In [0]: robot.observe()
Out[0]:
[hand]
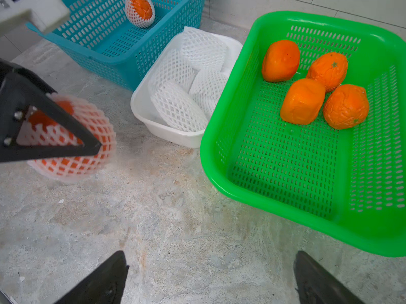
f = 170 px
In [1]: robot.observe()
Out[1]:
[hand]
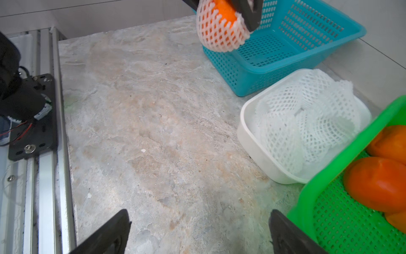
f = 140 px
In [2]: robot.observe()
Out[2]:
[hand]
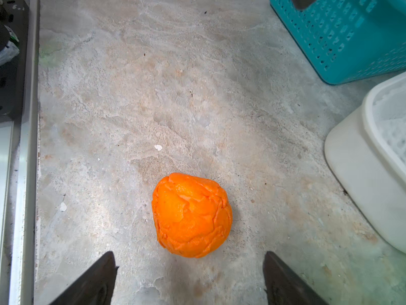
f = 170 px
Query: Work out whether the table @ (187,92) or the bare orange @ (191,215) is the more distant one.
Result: the table
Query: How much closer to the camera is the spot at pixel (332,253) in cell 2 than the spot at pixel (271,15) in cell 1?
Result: 28.2 cm
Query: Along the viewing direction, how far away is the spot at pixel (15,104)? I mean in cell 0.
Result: approx. 14.3 cm
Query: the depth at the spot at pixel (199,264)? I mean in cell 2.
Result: approx. 15.7 cm
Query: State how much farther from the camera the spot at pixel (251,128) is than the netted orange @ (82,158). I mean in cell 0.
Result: approx. 16.0 cm
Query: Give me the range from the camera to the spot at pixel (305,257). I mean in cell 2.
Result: approx. 17.5 cm
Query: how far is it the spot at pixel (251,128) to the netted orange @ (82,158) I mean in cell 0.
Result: approx. 28.3 cm
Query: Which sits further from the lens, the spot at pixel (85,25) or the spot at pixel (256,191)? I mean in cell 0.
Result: the spot at pixel (85,25)
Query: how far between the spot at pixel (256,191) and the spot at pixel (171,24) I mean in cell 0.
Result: approx. 36.5 cm
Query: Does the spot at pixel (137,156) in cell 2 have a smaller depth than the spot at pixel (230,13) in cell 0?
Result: yes
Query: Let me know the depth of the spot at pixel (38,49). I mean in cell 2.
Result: approx. 23.1 cm
